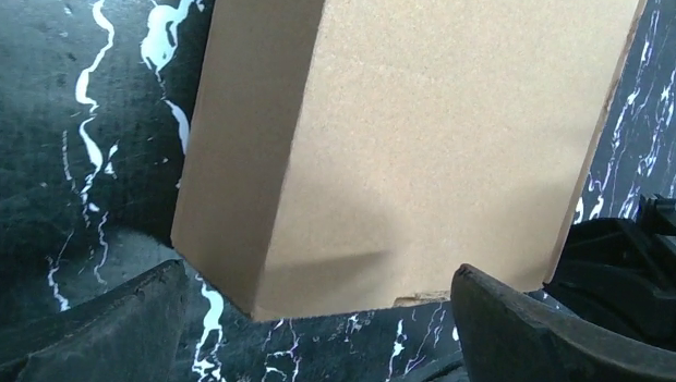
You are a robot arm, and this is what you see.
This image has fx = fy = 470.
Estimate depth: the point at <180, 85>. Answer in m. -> 0.162 m
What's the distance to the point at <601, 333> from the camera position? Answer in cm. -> 9.1 cm
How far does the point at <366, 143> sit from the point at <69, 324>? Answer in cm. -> 9.0 cm
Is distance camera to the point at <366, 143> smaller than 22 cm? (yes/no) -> yes
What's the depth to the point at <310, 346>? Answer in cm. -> 24.0 cm
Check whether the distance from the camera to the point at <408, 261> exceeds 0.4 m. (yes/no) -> no
